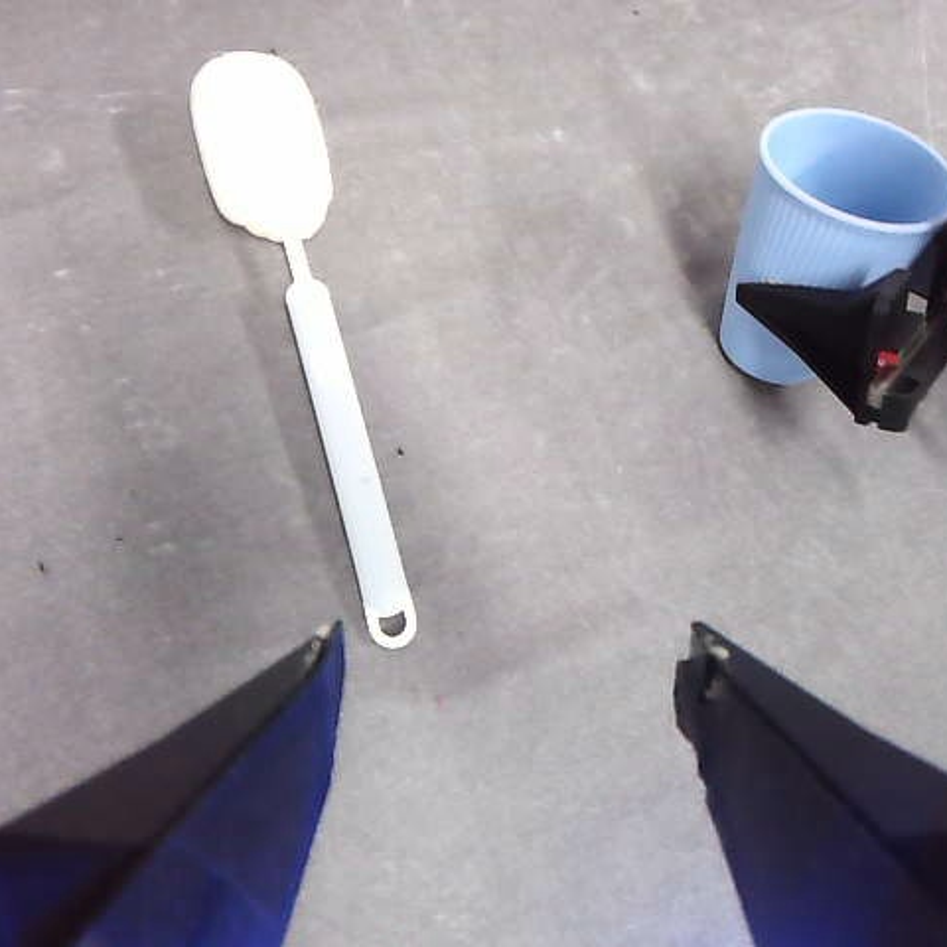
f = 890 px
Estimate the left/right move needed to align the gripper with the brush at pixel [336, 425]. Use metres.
Roughly 0.077 m left.
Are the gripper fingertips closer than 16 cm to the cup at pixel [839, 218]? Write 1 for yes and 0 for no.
0
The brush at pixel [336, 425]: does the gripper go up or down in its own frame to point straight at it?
It's down.
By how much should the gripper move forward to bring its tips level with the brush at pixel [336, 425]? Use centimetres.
25.7 cm.
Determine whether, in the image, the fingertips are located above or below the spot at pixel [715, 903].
The fingertips appear above the spot at pixel [715, 903] in the image.
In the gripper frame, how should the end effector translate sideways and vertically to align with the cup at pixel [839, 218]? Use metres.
It's 0.128 m right and 0.042 m up in the gripper's frame.
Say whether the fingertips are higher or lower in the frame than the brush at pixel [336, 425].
The fingertips are lower in the frame.
